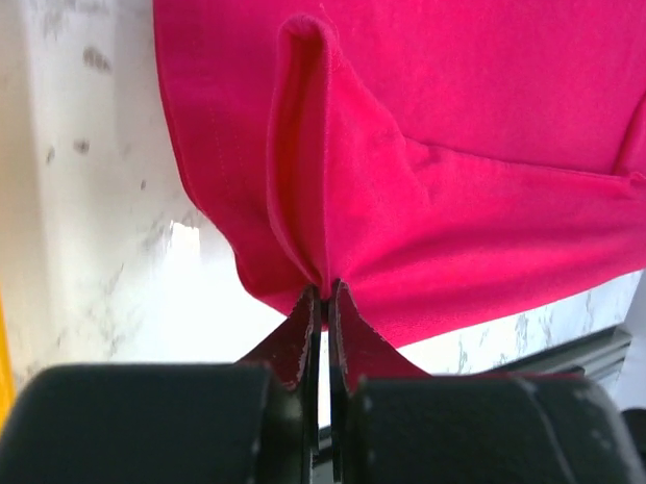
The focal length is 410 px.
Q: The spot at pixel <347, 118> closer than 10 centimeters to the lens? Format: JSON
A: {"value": false}
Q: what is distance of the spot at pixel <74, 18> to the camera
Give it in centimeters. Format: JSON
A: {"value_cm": 15.0}
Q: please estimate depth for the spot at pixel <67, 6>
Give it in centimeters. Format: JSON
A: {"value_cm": 14.7}
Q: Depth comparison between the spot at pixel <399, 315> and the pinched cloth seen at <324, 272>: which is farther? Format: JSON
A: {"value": "spot at pixel <399, 315>"}
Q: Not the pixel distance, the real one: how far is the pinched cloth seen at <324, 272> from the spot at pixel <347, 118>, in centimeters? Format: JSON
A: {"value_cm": 9.7}
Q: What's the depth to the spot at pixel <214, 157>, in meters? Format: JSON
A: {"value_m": 0.187}
